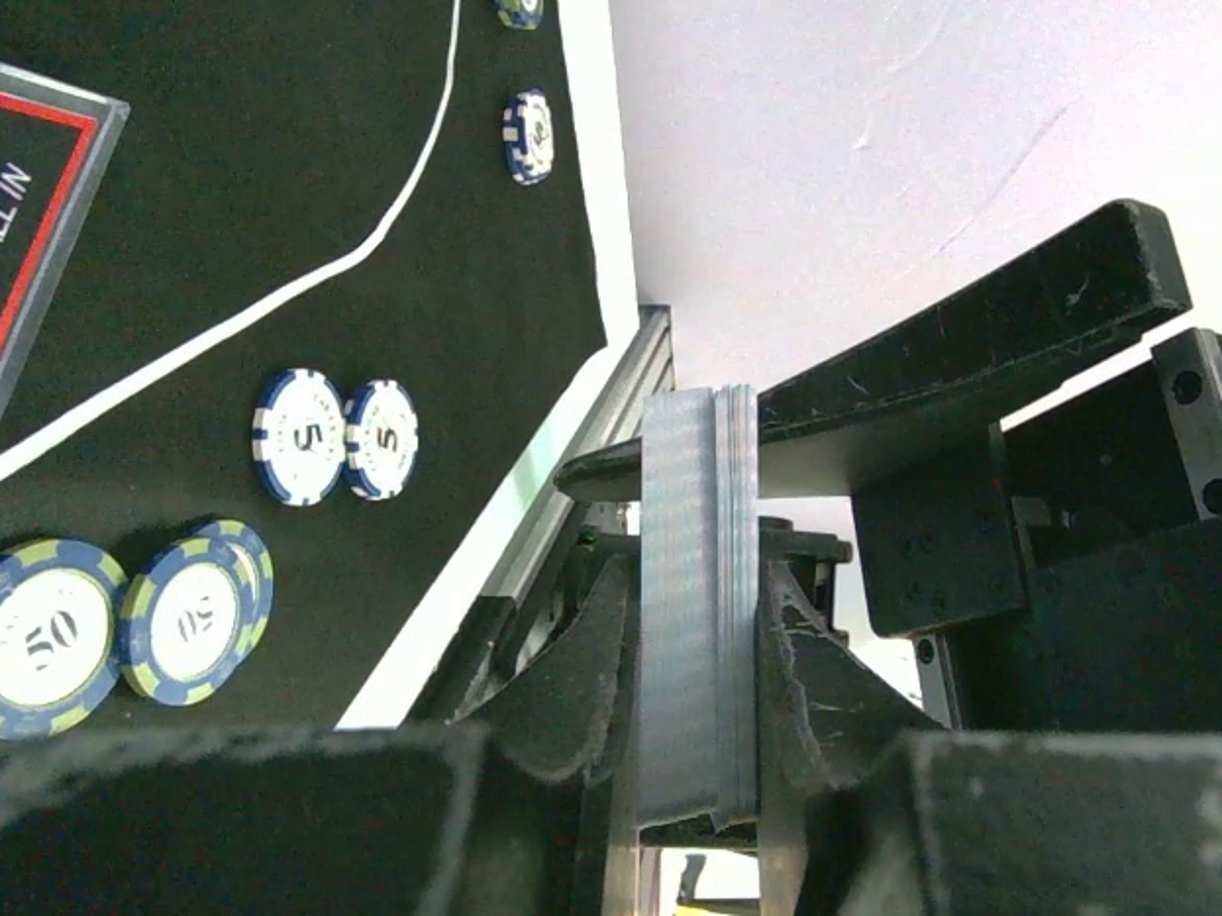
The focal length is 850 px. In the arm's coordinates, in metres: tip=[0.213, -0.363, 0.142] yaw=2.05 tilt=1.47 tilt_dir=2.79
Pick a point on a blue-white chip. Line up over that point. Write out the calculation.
Blue-white chip: at (26, 642)
Going straight down, the gripper lands at: (52, 548)
Error right in the picture: about -0.007 m
Error up in the picture: about -0.017 m
Picture right, in the arm's axes = (cos(yaw), sin(yaw)) = (cos(2.05), sin(2.05)) = (-0.461, 0.887)
Picture up, in the arm's axes = (-sin(yaw), cos(yaw)) = (-0.887, -0.461)
Move = error right * picture right + error up * picture up = -0.007 * (-0.461, 0.887) + (-0.017) * (-0.887, -0.461) = (0.018, 0.002) m
Target = tip + move = (0.213, -0.363) + (0.018, 0.002) = (0.231, -0.361) m
Length of the move = sqrt(0.018^2 + 0.002^2) = 0.018 m
Lined up to begin with (within 0.02 m)? 0.018 < 0.02, so yes
